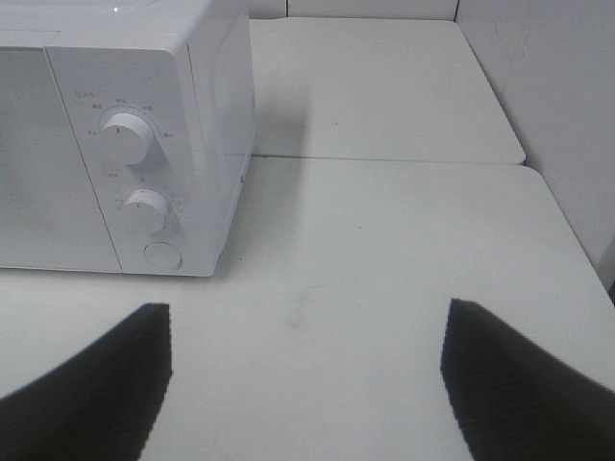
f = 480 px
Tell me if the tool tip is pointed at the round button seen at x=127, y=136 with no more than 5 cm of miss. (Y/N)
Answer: N
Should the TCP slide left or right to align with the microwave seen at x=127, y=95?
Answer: Left
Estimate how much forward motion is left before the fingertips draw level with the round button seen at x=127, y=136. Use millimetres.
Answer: ~262 mm
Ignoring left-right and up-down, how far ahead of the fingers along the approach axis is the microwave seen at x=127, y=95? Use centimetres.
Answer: ~26.9 cm
